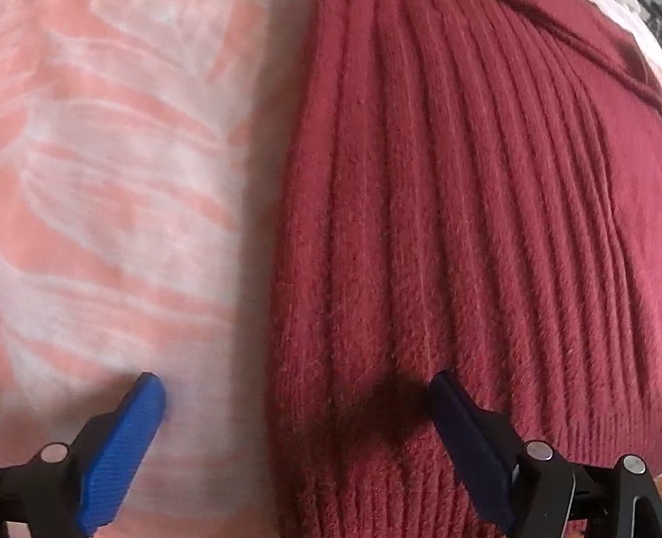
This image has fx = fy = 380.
<question>Depth-wise, which is further back, the spot at pixel (380,362) or the dark red ribbed knit sweater at pixel (491,198)?</question>
<answer>dark red ribbed knit sweater at pixel (491,198)</answer>
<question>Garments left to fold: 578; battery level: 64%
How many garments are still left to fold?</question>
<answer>There are 578 garments left to fold.</answer>
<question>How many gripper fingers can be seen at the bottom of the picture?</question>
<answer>Two gripper fingers can be seen.</answer>
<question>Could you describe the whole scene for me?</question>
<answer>A ribbed knit garment in dark red lies on a pale fabric with a soft peach-coloured pattern. A gripper reaches in from the bottom edge, with one finger over the patterned fabric and the other over the knit.</answer>
<question>I need to know: is the spot at pixel (44,272) over 200mm from the camera? True or false?</question>
<answer>False</answer>
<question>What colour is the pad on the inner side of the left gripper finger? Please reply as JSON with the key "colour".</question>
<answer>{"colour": "blue"}</answer>
